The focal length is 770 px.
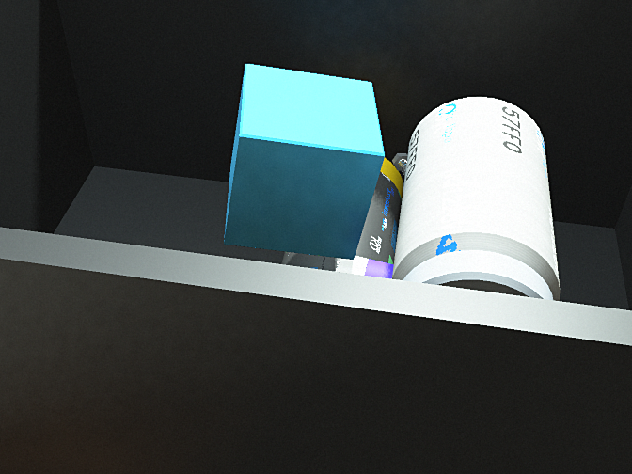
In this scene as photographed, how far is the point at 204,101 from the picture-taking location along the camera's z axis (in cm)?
48.3

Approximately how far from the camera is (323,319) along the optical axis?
228 mm

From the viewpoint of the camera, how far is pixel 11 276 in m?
0.239

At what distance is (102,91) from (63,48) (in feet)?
0.121

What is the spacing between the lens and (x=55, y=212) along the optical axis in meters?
0.484

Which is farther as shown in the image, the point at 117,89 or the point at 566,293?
the point at 117,89

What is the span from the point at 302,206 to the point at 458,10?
6.40 inches

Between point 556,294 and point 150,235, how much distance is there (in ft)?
0.915

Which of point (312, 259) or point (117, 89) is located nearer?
point (312, 259)

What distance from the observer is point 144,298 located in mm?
236

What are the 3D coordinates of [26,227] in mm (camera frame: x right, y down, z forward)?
(-171, -6, 449)

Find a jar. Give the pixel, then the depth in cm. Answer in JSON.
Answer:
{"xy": [478, 202], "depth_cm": 28.9}

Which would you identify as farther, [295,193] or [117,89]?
[117,89]

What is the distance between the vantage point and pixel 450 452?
10.42 inches

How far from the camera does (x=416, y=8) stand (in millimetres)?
420

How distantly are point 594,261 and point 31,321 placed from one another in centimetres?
34.8

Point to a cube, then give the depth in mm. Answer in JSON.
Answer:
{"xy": [303, 163], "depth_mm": 314}

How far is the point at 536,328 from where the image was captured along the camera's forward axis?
218mm

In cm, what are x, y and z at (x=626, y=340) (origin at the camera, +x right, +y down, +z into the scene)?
(8.6, 2.9, 21.5)
